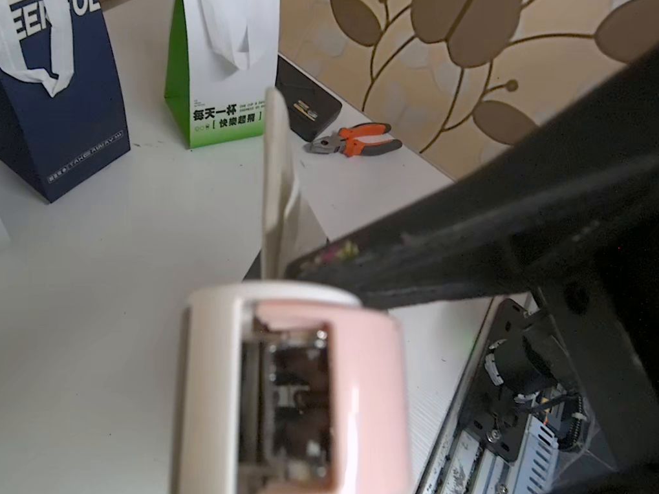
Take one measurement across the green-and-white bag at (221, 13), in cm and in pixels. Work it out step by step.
True span ≈ 12.1 cm
Endpoints: (174, 6), (278, 22)
Span in pixels = sqrt((278 - 174)^2 + (22 - 6)^2) = 105 px
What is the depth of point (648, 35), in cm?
51.9
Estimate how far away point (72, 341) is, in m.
0.418
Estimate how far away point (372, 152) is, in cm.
66.0
